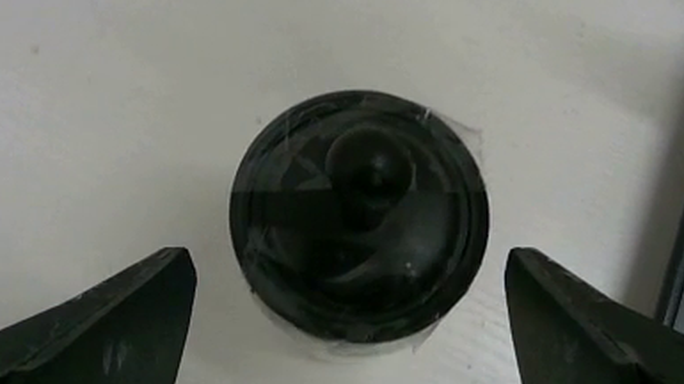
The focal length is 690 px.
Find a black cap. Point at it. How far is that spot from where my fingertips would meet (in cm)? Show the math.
Where the fingertips would meet: at (347, 265), depth: about 14.9 cm
Black cap: at (359, 203), depth: about 13.5 cm
Ahead = object depth - fingertip depth = 13.5 - 14.9 = -1.4 cm
Right of the fingertips: about 0.3 cm
Down from the fingertips: about -1.4 cm
Distance = sqrt(ahead^2 + right^2 + down^2) = sqrt((-1.4)^2 + 0.3^2 + (-1.4)^2) = 2.0 cm
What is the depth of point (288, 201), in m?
0.16
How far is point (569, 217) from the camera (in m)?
0.28
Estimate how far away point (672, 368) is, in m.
0.08
